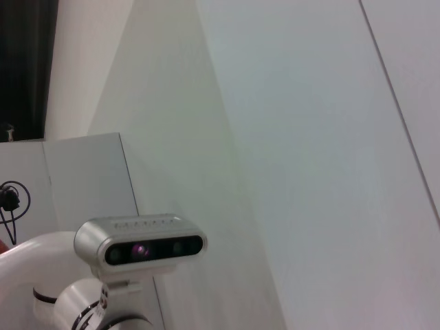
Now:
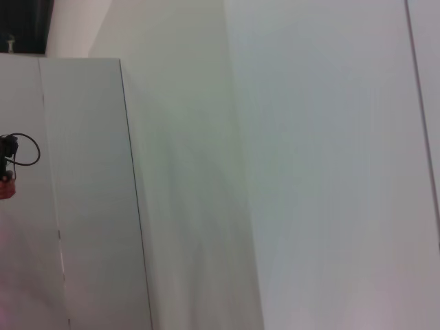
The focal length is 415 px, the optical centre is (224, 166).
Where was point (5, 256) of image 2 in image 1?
out of view
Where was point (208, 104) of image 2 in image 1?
[209, 161]
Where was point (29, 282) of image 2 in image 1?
out of view
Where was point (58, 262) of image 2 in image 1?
out of view
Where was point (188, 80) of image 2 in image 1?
[186, 142]
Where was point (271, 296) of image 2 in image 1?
out of view
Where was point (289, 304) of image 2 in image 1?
out of view
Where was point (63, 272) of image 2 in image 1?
out of view
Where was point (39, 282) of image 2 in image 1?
out of view
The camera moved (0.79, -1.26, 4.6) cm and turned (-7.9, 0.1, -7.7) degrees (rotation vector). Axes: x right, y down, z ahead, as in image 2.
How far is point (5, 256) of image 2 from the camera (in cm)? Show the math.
In image 1: out of view, so can't triangulate
Estimated depth ~ 139.1 cm
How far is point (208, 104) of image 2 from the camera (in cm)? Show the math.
In image 1: (209, 161)
Lens distortion: small
Corrected for the turn = (209, 161) rotated by (7.9, -0.1, 7.7) degrees = (213, 101)
Disparity in x = 213 - 208 = 5 px, too small to triangulate
Estimated depth ~ 90.6 cm
